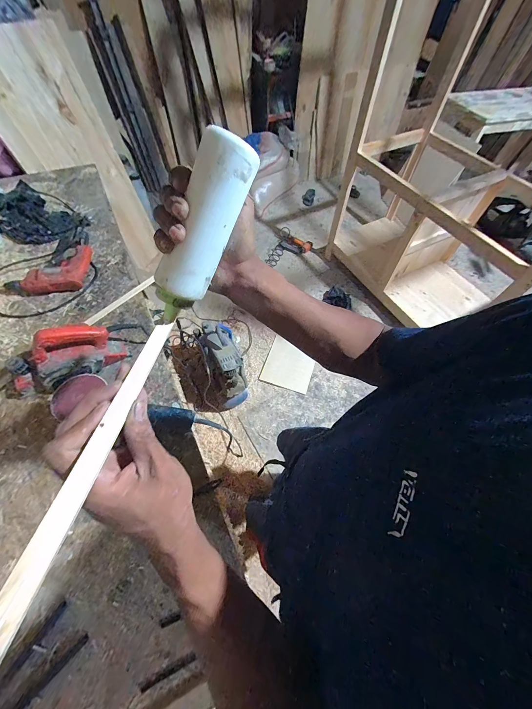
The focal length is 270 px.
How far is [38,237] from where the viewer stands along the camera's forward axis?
3.232ft

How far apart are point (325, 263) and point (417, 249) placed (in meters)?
0.678

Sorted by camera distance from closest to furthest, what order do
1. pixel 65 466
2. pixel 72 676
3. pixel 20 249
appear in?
1. pixel 65 466
2. pixel 72 676
3. pixel 20 249

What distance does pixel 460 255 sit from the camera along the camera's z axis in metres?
2.146

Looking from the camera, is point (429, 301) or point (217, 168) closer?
point (217, 168)

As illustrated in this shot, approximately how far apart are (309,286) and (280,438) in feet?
4.393

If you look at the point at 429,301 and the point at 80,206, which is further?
the point at 429,301

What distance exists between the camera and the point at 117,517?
207 mm

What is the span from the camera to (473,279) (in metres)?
2.042

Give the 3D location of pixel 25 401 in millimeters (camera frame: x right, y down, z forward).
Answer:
(-612, 119, 700)

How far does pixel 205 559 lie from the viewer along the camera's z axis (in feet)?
0.835

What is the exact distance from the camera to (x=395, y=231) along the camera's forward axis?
210.1 cm

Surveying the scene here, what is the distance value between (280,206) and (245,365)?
1.722 metres

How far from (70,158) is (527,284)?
2300 mm

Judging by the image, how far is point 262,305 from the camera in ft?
1.114

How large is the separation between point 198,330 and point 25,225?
78.1cm

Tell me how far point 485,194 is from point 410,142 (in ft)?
1.854

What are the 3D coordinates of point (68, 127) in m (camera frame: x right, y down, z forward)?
(-1.048, -1.204, 1.456)

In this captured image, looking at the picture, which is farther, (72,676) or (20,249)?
(20,249)

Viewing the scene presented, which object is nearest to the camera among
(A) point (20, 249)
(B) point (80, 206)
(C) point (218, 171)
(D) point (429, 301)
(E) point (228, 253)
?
(C) point (218, 171)

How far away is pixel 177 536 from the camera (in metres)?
0.234

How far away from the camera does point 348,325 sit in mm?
372

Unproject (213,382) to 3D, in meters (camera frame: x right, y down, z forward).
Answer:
(-0.256, 0.135, 1.341)
